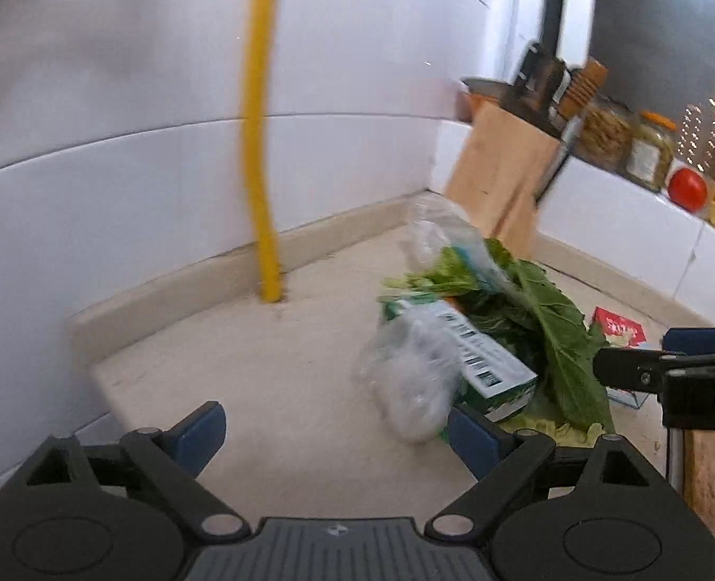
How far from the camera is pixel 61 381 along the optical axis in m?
0.25

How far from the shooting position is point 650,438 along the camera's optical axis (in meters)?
0.27

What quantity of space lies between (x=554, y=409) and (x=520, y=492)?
245mm

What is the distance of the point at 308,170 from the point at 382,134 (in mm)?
138

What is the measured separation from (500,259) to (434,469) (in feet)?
0.65

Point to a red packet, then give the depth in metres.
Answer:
(618, 328), 0.348 metres

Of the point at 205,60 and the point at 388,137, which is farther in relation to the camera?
the point at 388,137

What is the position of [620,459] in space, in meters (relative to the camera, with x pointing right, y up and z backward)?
(0.065, -0.040, -0.074)

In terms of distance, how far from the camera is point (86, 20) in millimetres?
162

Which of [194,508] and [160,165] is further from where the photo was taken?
[160,165]

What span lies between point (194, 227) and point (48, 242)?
0.430 feet

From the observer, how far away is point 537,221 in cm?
50.5

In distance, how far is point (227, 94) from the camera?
0.29 meters

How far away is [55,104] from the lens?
0.576 ft

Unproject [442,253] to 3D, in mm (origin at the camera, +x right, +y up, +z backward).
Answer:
(89, 40, -406)

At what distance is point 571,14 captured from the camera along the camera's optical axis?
0.47 m

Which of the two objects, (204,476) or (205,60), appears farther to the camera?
(205,60)

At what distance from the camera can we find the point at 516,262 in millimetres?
323
